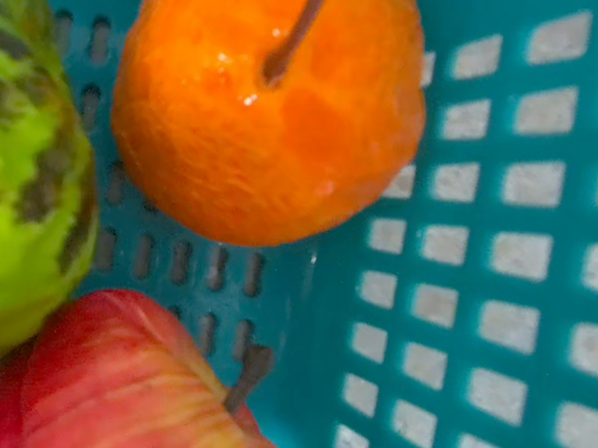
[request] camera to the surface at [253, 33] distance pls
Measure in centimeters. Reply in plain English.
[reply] The range from the camera to the surface at [253, 33] is 8.4 centimeters.
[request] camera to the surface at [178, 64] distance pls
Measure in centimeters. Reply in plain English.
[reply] The range from the camera to the surface at [178, 64] is 8.3 centimeters.
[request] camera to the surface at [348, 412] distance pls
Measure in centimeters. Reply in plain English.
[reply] The range from the camera to the surface at [348, 412] is 13.0 centimeters.
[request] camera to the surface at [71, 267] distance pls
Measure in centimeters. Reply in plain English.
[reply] The range from the camera to the surface at [71, 267] is 6.4 centimeters.
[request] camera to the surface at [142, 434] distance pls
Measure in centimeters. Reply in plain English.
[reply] The range from the camera to the surface at [142, 434] is 6.7 centimeters.
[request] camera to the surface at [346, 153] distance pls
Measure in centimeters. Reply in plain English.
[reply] The range from the camera to the surface at [346, 153] is 9.2 centimeters.
